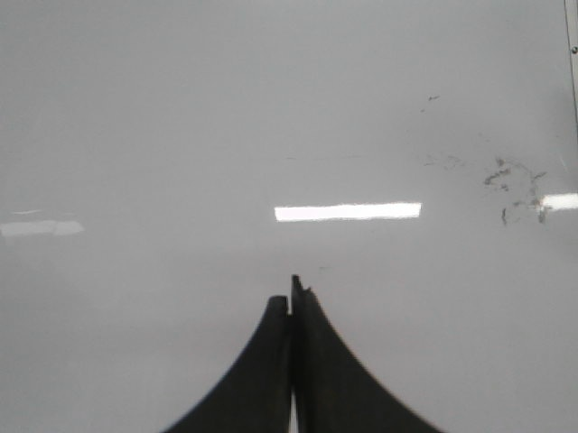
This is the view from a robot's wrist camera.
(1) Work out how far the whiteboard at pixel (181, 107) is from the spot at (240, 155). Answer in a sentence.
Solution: The distance of the whiteboard at pixel (181, 107) from the spot at (240, 155) is about 0.072 m.
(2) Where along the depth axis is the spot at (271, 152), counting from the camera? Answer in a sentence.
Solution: Relative to the camera, the spot at (271, 152) sits at a depth of 0.401 m.
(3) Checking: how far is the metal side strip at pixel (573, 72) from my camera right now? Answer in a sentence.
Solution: The metal side strip at pixel (573, 72) lies at roughly 0.393 m from the camera.
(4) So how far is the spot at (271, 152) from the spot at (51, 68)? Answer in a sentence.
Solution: A string stretched from the spot at (271, 152) to the spot at (51, 68) would measure 0.223 m.
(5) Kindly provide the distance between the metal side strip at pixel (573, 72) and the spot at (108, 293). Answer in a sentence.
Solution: A string stretched from the metal side strip at pixel (573, 72) to the spot at (108, 293) would measure 0.454 m.
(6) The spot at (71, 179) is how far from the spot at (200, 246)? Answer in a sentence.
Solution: The direct distance between the spot at (200, 246) and the spot at (71, 179) works out to 0.135 m.
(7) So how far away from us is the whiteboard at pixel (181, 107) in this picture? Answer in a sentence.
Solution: From where the picture was taken, the whiteboard at pixel (181, 107) is about 0.410 m away.
